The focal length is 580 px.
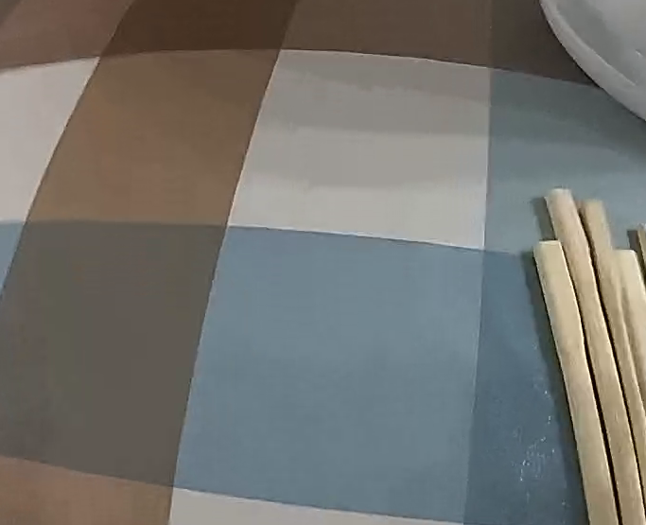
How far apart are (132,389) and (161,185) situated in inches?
2.13

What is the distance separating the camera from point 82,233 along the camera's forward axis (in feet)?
0.481

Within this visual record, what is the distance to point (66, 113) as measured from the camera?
0.168 metres

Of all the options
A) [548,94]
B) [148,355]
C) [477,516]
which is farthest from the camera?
[548,94]

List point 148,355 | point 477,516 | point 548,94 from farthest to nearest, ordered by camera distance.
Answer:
point 548,94 > point 148,355 > point 477,516

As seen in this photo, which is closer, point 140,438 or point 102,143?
point 140,438

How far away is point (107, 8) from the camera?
192mm

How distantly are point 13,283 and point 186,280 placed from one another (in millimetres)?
51

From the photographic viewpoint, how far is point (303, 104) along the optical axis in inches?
6.24

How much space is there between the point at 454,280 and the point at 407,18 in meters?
0.093

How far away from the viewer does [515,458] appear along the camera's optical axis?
4.40 inches

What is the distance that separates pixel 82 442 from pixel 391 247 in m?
0.084

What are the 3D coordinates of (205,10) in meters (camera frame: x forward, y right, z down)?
(0.183, -0.041, -0.087)

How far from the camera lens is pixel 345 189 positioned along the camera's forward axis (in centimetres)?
14.4

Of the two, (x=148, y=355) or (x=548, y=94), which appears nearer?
(x=148, y=355)

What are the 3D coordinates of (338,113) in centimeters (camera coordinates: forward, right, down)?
(15.6, 0.3, -4.1)

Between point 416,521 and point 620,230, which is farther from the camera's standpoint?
point 620,230

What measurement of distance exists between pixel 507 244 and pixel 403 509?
66 mm

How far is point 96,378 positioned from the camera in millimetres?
128

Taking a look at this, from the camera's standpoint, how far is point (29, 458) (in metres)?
0.121

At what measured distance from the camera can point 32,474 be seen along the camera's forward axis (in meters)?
0.119

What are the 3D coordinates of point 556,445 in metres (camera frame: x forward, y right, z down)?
(0.112, 0.049, 0.038)
